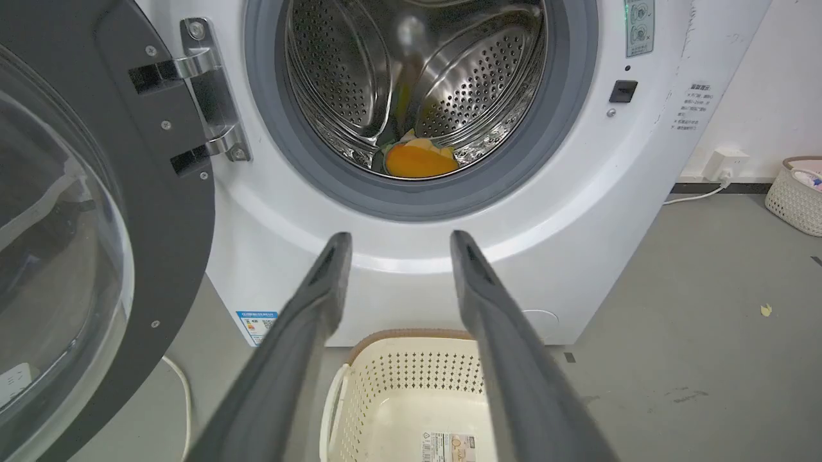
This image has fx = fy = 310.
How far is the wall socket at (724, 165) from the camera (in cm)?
87.8
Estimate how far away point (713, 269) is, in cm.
74.9
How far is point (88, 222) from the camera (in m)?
0.223
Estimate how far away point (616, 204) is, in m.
0.371
